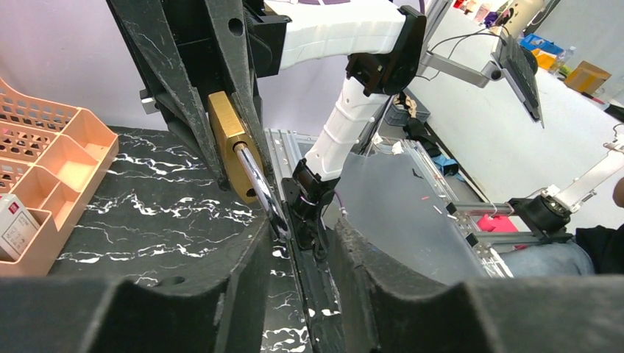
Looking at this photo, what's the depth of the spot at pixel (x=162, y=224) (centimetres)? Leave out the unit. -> 58.9
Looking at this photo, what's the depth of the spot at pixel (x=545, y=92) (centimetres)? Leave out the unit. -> 207.7
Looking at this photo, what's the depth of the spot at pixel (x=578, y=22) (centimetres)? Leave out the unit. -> 201.0
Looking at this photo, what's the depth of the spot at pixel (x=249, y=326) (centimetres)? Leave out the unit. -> 8.7
